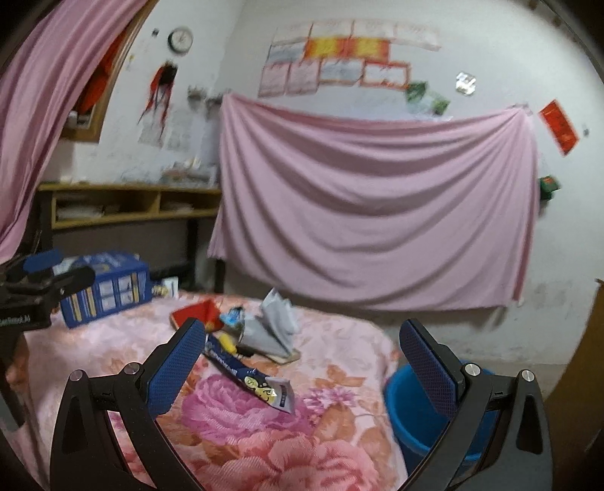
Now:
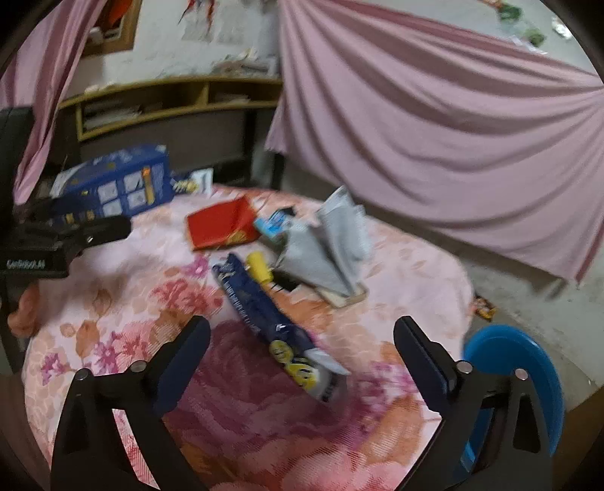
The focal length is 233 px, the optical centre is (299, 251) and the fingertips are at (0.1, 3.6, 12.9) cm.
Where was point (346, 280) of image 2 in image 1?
[284, 347]
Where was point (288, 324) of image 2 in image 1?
[253, 369]
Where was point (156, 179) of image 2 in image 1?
[140, 283]
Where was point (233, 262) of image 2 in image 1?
[212, 340]
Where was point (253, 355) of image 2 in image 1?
[234, 391]
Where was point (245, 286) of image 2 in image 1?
[222, 353]
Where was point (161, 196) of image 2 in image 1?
[144, 297]
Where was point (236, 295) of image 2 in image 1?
[219, 356]
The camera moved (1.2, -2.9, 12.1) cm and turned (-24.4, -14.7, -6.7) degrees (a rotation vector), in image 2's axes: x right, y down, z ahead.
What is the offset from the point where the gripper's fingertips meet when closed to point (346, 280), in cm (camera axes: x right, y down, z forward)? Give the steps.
Same point in image 1: (284, 347)
Lens distortion: too large to triangulate
Depth ~ 21.2 cm
Right of the camera = (x - centre x) * depth / focal length = (346 - 299) * 21.2 / 233 = 4.3 cm
Down from the camera = (y - centre y) * depth / focal length = (280 - 251) * 21.2 / 233 = 2.6 cm
Offset = (right, down, depth) - fingertips = (4.3, 2.6, 21.2) - (0.1, 3.6, 12.9) = (4.2, -1.0, 8.3) cm
Would closing now pinch that exact spot? no
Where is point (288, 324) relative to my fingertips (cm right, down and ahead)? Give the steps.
Same point in image 1: (253, 369)
Lens distortion: too large to triangulate
Depth ~ 14.5 cm
Right of the camera ~ -0.7 cm
Down from the camera ~ 4.7 cm
Offset = (right, down, depth) - fingertips = (-0.7, 4.7, 14.5) - (0.1, 3.6, 12.9) = (-0.8, 1.1, 1.6) cm
Would closing now pinch that exact spot? maybe
